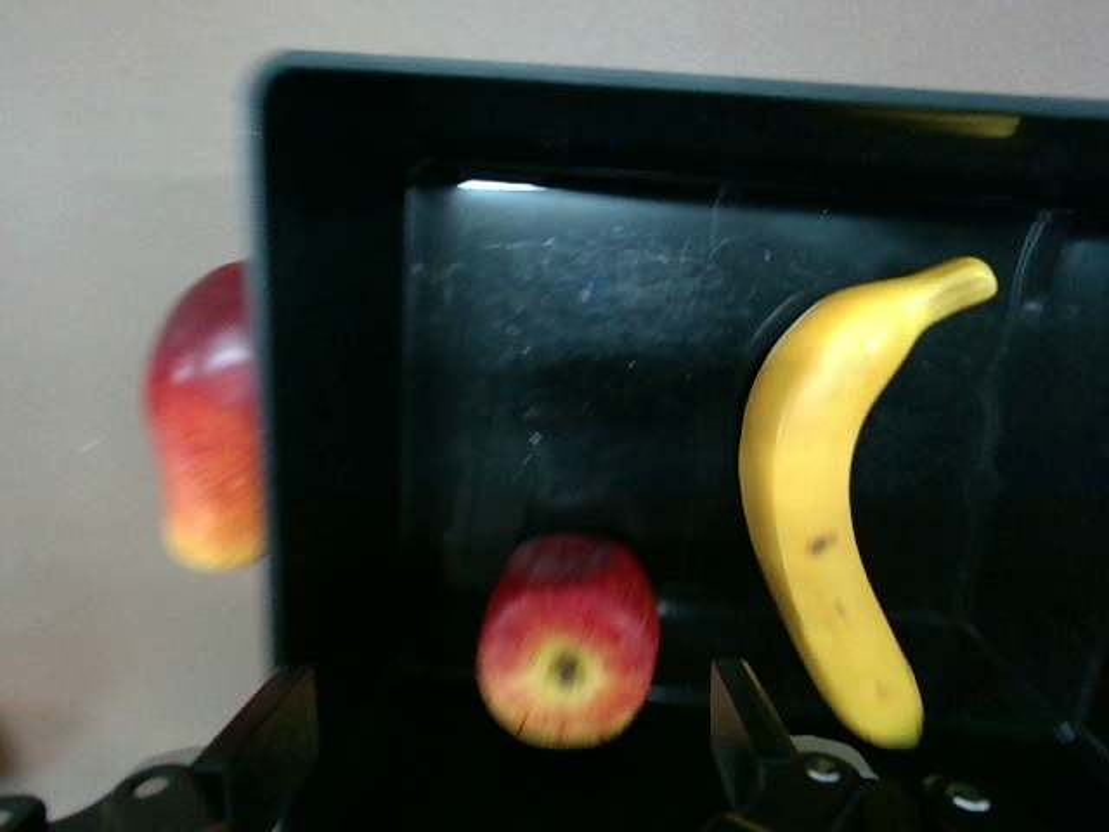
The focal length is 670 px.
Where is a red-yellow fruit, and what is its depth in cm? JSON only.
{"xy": [208, 418], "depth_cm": 22.1}
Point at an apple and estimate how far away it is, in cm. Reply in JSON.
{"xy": [569, 640], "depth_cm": 22.3}
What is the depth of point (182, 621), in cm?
30.7
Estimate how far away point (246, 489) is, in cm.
23.2
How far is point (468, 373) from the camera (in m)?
0.268
